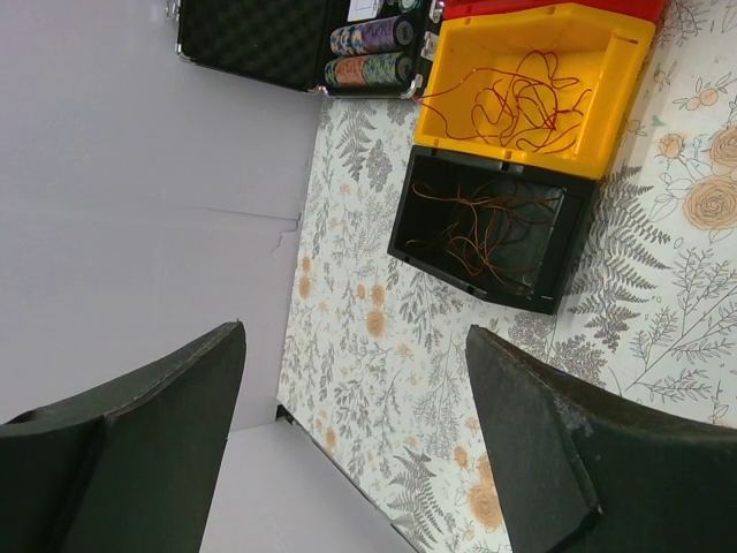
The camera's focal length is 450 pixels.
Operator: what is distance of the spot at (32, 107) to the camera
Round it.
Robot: ~56 cm.
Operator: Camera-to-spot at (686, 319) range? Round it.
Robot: ~34 cm.
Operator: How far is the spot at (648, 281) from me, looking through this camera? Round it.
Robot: ~36 cm.
